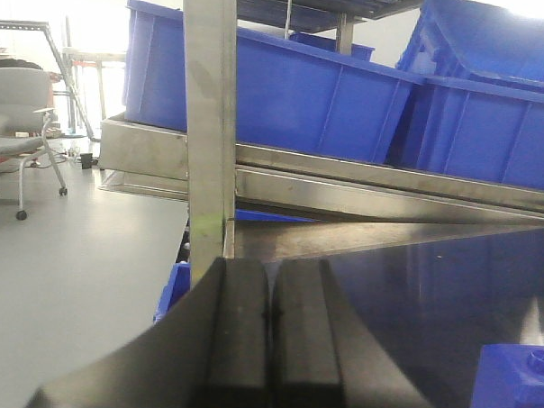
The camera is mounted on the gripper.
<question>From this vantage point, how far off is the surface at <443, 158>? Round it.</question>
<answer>About 69 centimetres from the camera.</answer>
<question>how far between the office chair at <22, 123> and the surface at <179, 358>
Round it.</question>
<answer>~278 centimetres</answer>
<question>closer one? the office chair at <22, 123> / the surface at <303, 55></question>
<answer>The surface at <303, 55> is the nearer one.</answer>
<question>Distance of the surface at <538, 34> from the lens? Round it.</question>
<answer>92 centimetres.</answer>
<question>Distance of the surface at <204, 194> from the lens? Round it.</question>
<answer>58 centimetres, roughly.</answer>
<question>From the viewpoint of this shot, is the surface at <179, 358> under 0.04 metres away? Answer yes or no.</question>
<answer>no</answer>
